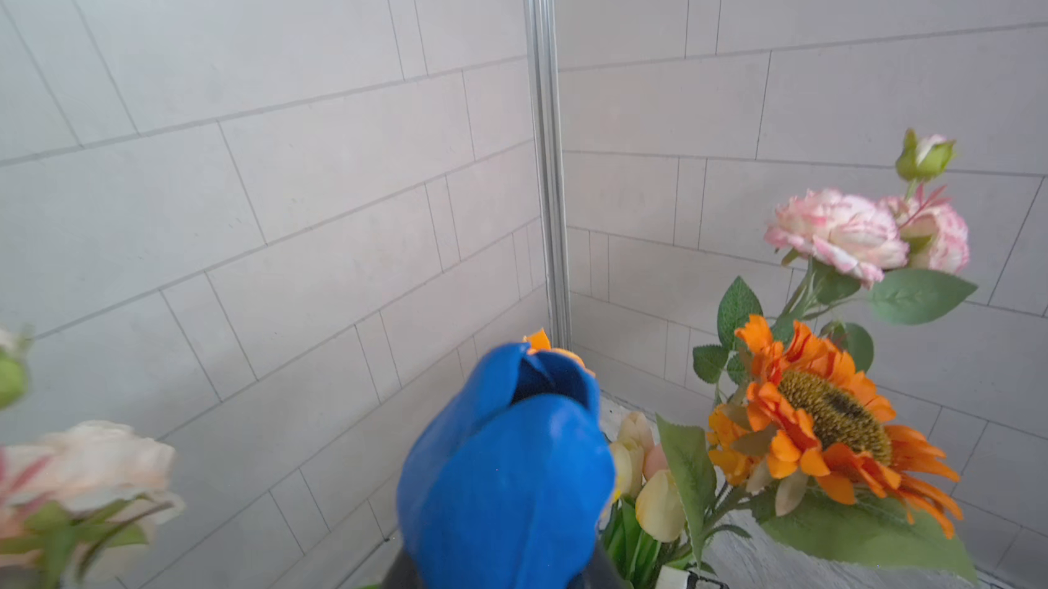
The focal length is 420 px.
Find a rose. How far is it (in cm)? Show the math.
Pixel: (832, 225)
Edge pixels: (828, 264), (858, 196)
Apparent span = √((858 − 828)² + (264 − 196)²) = 74 px
Actual span ≈ 4.9 cm
Distance = focal length × actual span / apparent span = 420 × 4.9 / 74 = 27.8 cm
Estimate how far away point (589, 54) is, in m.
0.644
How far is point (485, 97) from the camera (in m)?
0.577
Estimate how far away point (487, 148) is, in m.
0.597
